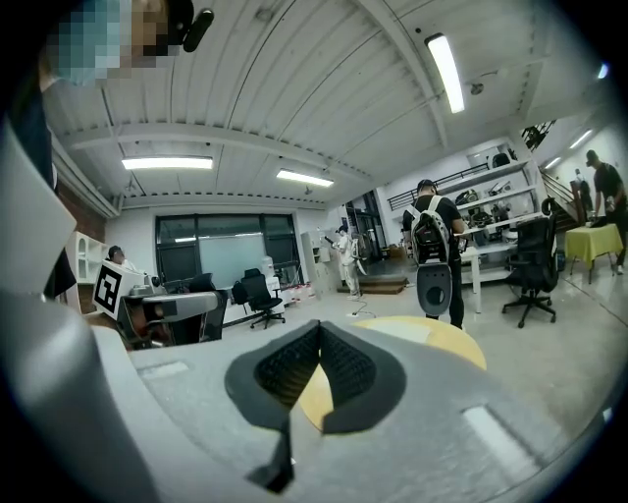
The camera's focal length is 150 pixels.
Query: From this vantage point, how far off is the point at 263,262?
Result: 11 feet.
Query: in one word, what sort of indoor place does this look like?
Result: workshop
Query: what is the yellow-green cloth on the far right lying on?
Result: the cloth is draped over a table.
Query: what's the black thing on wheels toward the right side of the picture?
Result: an office chair
